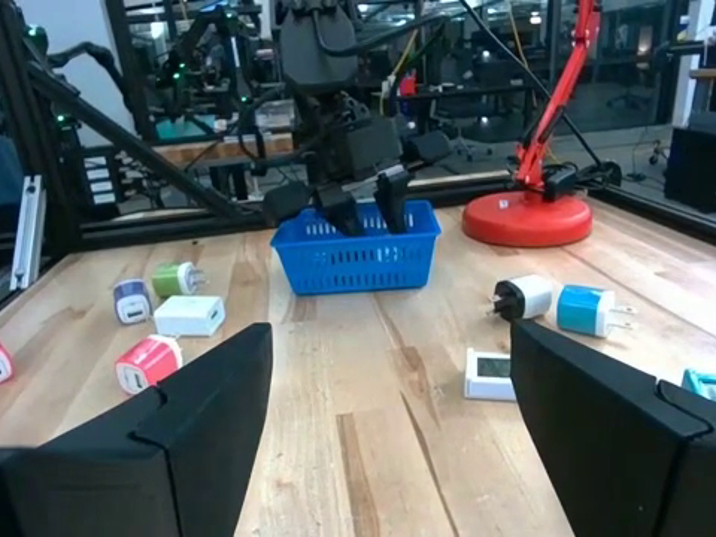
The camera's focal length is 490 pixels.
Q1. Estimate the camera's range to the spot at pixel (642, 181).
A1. 136.5in

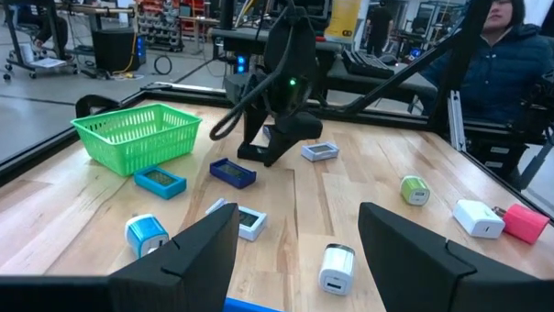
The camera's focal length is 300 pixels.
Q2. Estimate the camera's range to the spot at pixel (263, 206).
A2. 14.9in

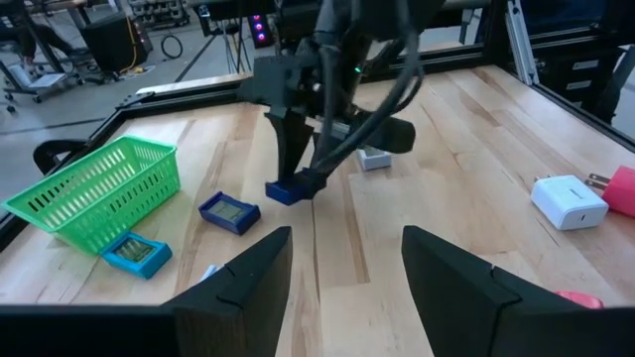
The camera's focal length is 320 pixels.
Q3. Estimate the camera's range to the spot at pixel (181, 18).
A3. 195.1in

